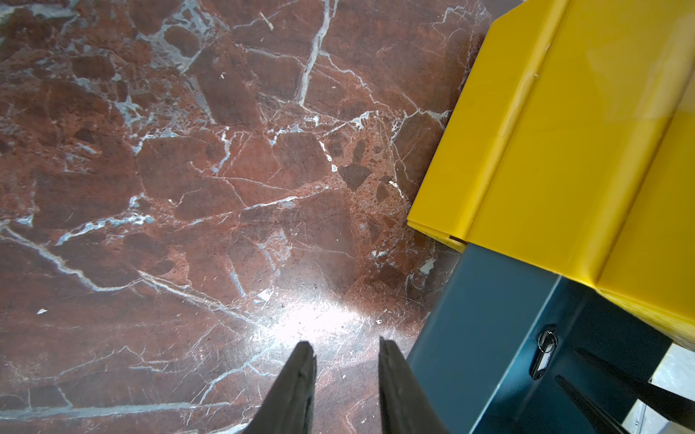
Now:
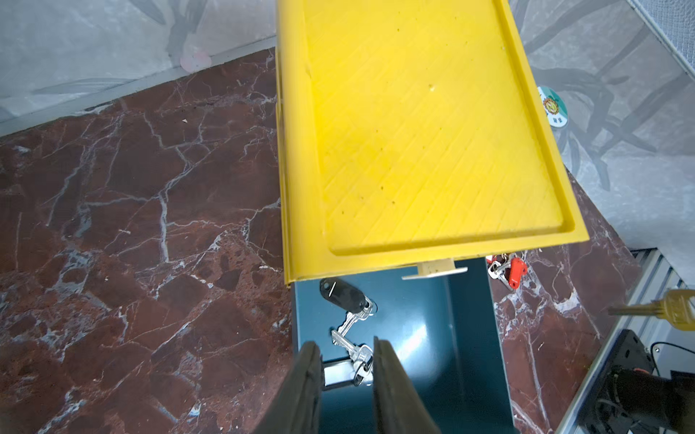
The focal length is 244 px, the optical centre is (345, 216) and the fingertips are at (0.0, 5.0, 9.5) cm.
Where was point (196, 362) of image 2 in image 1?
[285, 246]
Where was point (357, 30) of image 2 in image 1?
out of view
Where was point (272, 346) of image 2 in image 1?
[361, 272]
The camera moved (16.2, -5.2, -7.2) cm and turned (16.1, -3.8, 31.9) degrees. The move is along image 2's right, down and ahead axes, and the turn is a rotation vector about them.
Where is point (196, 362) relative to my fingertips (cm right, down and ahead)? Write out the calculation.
Same point in image 1: (285, 246)
Lens distortion: small
Corrected for the turn = (285, 246) rotated by (-16.1, 3.8, -31.9) degrees = (343, 342)
Disparity in x = 343 - 196 = 147 px
Pixels from centre = 343 - 345 = -2 px
Depth = (focal length · move right - pixels from centre · move ahead) / disparity = (244 · 16.2 - (-2) · (-7.2)) / 147 = (3952.8 - 14.4) / 147 = 3938.4 / 147 = 26.8 cm
Right of the camera ≈ -16.5 cm
Down from the camera ≈ 15.2 cm
Offset = (right, down, depth) - fingertips = (-16.5, 15.2, 26.8) - (0.0, 5.0, 9.5) = (-16.5, 10.2, 17.3) cm
Is that point where the fingertips would close? no
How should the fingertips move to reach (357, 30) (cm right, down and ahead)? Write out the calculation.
Same point in image 1: out of view, so can't triangulate
Depth by eye ≈ 15.0 cm
Right of the camera ≈ 0.7 cm
Down from the camera ≈ -10.7 cm
Offset = (right, down, depth) - fingertips = (0.7, -10.7, 15.0) - (0.0, 5.0, 9.5) = (0.7, -15.7, 5.5) cm
Is that point where the fingertips would close? no
